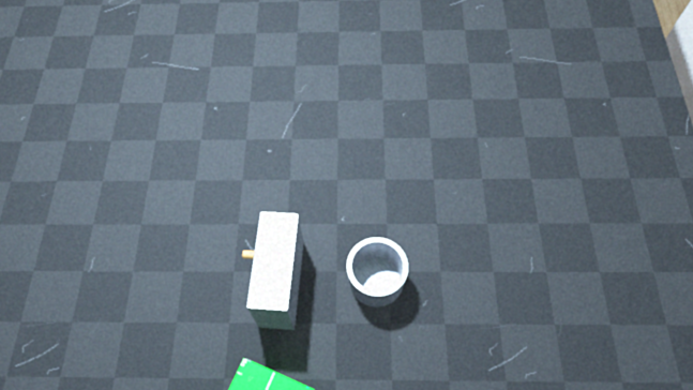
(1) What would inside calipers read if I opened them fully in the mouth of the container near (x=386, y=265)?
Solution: 4.1 centimetres
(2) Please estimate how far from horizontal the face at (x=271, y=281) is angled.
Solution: 0 degrees
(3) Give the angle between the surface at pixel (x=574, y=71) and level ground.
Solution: 0 degrees
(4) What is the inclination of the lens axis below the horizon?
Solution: 64 degrees
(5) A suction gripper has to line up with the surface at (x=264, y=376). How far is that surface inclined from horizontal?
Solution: 0 degrees
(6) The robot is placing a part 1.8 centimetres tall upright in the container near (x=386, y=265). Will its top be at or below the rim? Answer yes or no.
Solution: yes
